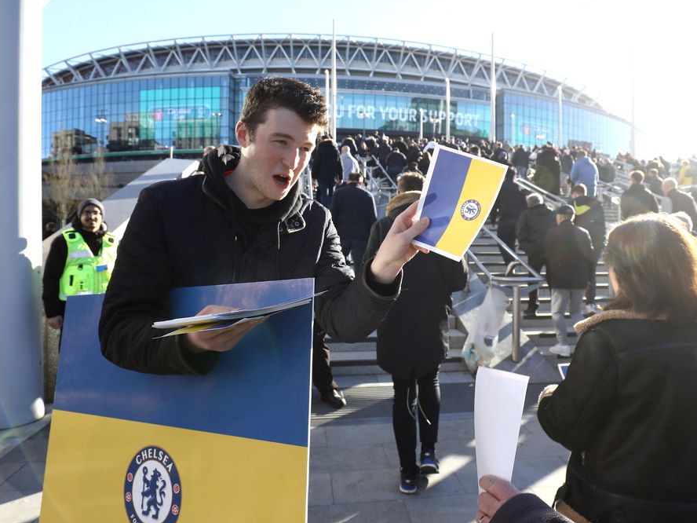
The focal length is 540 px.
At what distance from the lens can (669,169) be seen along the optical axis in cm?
2289

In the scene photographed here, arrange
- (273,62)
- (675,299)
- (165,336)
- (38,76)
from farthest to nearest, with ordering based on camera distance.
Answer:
(273,62) > (38,76) > (675,299) > (165,336)

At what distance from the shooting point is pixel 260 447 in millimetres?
1242

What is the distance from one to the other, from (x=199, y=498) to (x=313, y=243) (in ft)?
2.88

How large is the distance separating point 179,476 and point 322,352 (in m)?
4.01

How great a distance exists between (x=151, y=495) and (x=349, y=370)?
210 inches

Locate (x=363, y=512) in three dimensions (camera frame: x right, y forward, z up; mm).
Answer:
(90, 3364, -1593)

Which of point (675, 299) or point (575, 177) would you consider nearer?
point (675, 299)

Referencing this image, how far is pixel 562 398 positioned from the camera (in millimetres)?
1876

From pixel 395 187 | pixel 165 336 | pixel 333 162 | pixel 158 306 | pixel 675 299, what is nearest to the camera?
pixel 165 336

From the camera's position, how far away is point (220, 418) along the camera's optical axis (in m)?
1.31

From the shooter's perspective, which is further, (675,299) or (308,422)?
(675,299)

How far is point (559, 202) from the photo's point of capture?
12092mm

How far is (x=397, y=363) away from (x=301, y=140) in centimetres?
231

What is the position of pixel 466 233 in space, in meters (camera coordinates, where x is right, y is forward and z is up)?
(0.29, 1.34, 0.07)

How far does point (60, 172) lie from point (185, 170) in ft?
109

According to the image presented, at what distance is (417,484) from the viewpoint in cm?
362

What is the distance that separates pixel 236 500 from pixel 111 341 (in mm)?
547

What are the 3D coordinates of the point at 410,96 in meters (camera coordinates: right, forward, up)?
(7.10, 63.65, 19.12)

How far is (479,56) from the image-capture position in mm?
74882

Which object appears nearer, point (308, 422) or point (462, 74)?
point (308, 422)

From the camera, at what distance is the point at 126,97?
205 ft

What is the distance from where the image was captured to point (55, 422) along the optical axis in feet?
5.20
